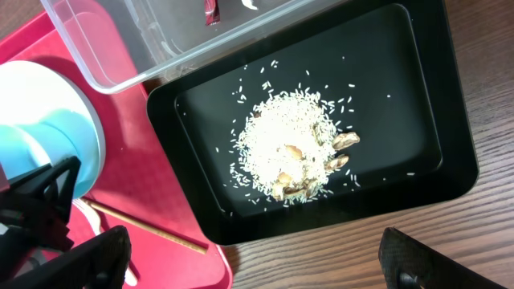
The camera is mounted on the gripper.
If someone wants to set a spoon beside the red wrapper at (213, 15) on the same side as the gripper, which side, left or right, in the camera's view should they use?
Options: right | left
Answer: right
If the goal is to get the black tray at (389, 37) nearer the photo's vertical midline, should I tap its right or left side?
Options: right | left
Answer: right
